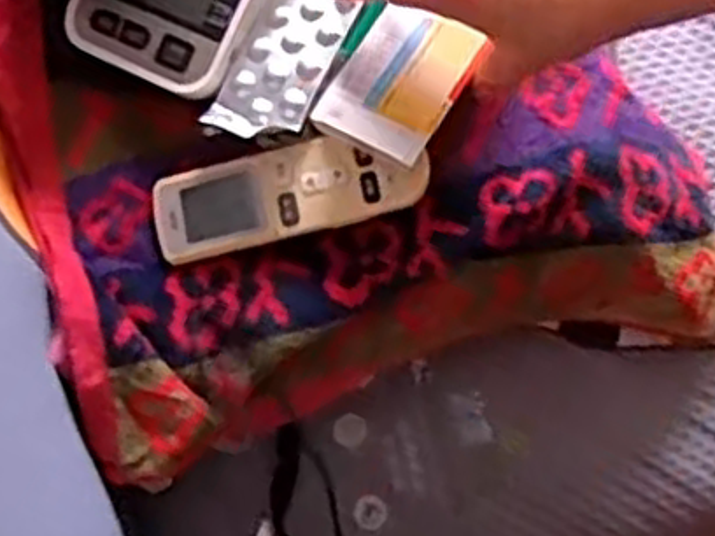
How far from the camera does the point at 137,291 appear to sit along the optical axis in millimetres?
635

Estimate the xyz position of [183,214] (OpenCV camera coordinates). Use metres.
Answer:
(-0.101, -0.031, 0.641)

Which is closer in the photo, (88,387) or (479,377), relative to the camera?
(88,387)

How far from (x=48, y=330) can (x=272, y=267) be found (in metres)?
0.13

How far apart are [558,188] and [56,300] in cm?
29.1

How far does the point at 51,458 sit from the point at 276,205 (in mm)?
181

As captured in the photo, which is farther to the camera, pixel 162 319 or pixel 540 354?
pixel 540 354

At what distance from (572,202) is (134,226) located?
255mm

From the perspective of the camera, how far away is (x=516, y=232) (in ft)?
2.06

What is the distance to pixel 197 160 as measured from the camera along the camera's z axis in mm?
643

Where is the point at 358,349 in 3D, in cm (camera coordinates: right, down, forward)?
(0.0, 4.7, 64.7)

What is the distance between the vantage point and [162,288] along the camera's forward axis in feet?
2.09

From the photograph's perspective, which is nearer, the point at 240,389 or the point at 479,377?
the point at 240,389

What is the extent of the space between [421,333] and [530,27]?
20.9 centimetres

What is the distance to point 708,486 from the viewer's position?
72.9 centimetres

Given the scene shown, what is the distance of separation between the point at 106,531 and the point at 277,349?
13.2 centimetres

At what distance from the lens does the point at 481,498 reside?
2.395 feet

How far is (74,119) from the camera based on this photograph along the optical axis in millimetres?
663

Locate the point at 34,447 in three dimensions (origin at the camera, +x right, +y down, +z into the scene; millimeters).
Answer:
(-161, 89, 556)

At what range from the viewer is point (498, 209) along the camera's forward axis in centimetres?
63.0

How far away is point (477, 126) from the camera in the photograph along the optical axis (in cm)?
63.6
